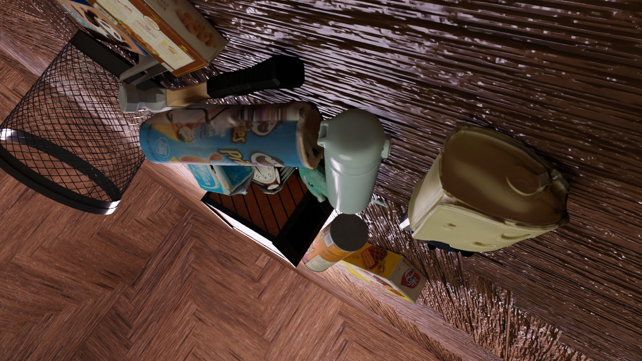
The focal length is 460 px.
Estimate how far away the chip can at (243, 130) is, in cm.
57.5
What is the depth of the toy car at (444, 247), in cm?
62.8
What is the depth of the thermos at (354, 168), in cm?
55.8
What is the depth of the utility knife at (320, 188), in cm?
73.8
